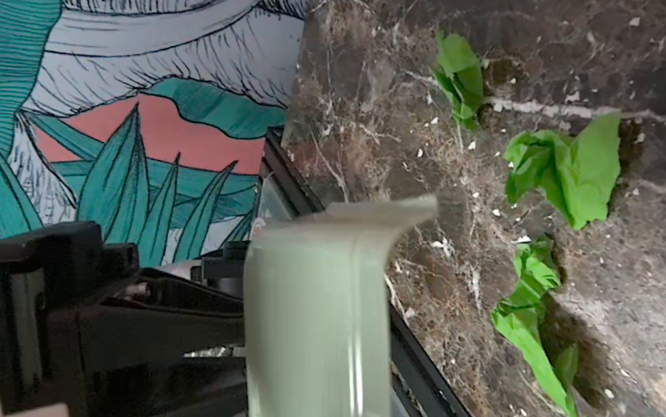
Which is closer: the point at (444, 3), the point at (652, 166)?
the point at (652, 166)
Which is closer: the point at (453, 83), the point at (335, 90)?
the point at (453, 83)
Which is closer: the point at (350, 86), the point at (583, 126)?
the point at (583, 126)
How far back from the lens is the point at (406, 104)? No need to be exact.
487 millimeters
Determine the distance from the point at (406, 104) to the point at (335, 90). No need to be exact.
155 millimeters
